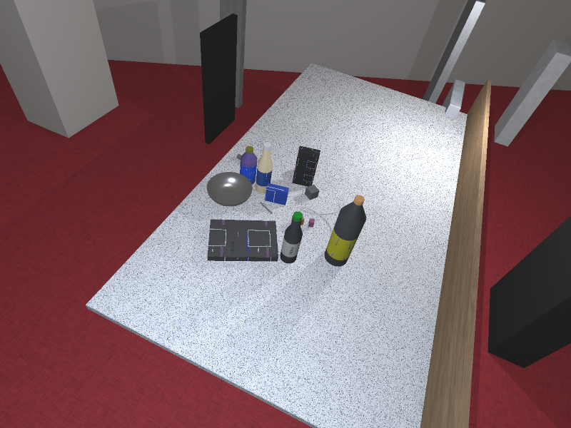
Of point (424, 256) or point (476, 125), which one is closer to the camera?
point (424, 256)

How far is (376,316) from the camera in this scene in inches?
46.41

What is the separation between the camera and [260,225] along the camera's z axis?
133.9 cm

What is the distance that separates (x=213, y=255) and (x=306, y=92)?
1258 millimetres

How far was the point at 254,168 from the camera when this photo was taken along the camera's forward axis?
1.45 metres

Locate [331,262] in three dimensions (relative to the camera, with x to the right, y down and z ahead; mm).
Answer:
(165, 173, 1282)

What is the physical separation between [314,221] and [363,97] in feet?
3.58

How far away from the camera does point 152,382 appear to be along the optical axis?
1.60m

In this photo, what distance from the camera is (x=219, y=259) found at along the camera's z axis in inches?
48.58

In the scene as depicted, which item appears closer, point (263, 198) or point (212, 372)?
point (212, 372)

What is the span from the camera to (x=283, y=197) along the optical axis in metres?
1.42

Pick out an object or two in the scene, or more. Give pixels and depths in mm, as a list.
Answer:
- bottle (292,240): 1168 mm
- box (305,166): 1468 mm
- bowl (229,188): 1472 mm

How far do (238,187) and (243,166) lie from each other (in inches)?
3.78

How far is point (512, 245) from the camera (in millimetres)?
2454

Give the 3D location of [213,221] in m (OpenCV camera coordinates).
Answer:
(-0.266, 0.028, 1.321)

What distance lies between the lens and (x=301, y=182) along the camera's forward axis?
1.53 metres

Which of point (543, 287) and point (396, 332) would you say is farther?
point (543, 287)

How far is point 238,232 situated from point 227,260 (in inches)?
4.56
